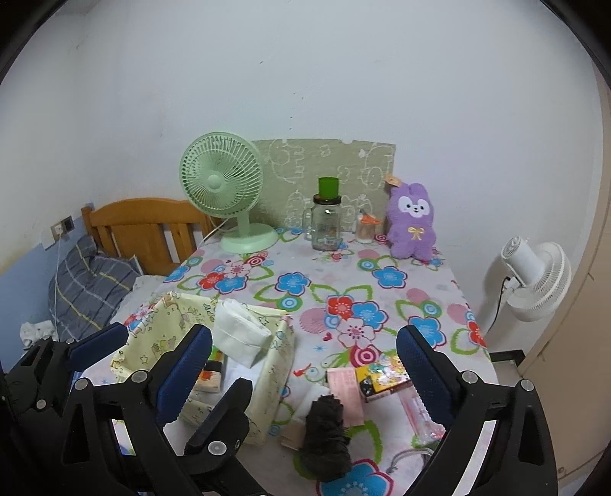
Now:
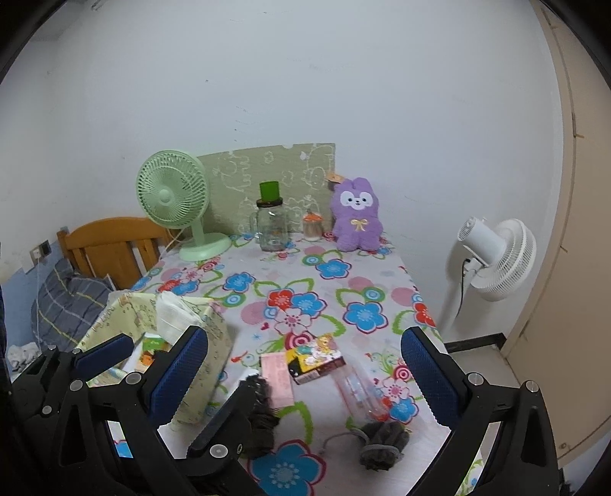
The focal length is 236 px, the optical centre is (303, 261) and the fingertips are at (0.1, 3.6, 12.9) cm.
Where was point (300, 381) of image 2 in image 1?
[370, 399]
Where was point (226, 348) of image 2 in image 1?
[290, 361]
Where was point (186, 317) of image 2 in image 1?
[254, 330]
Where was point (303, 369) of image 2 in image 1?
[376, 389]
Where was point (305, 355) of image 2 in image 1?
[378, 374]
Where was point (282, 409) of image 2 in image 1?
[352, 428]
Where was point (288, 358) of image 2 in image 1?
[359, 376]
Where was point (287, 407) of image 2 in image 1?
[357, 426]
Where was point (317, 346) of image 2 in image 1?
[391, 365]
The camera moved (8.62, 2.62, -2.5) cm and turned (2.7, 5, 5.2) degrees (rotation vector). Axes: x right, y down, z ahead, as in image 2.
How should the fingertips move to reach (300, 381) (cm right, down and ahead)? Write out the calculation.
In image 1: (370, 399)
Lens distortion: too large to triangulate
Depth by eye ≈ 28.4 cm
Right of the camera ≈ -0.4 cm
Down from the camera ≈ 15.9 cm
Offset = (right, down, depth) - fingertips = (-0.4, 15.9, 28.4) - (0.1, 3.6, 12.9) = (-0.5, 12.3, 15.5) cm
If I closed now, would that point be between the fingertips? no
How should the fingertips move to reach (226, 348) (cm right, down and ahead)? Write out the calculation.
In image 1: (290, 361)
Lens distortion: too large to triangulate
Depth by eye ≈ 32.6 cm
Right of the camera ≈ -11.7 cm
Down from the camera ≈ 13.2 cm
Offset = (right, down, depth) - fingertips = (-11.7, 13.2, 32.6) - (0.1, 3.6, 12.9) = (-11.8, 9.6, 19.7) cm
If I closed now, would that point be between the fingertips? no
